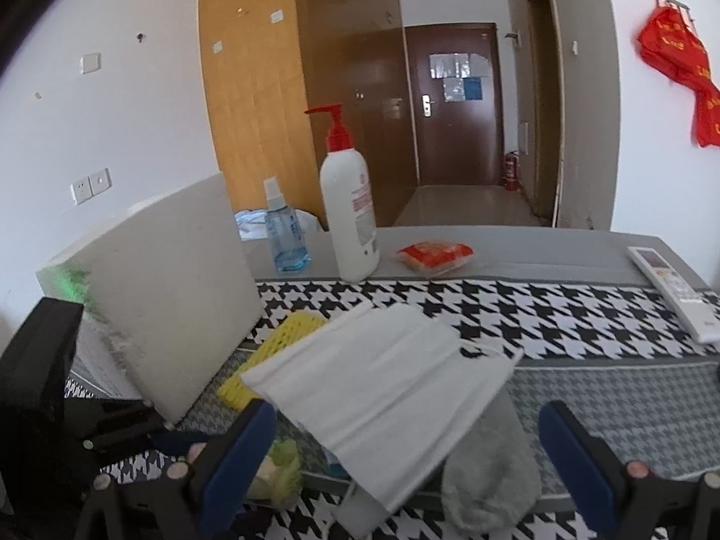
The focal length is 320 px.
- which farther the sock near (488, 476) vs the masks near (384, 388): the masks
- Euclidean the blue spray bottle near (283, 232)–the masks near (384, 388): 28.2 centimeters
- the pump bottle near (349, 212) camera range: 31.4 centimeters
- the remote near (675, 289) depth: 25.3 centimeters
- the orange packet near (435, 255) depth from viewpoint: 34.5 centimeters
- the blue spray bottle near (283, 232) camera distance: 37.4 centimeters
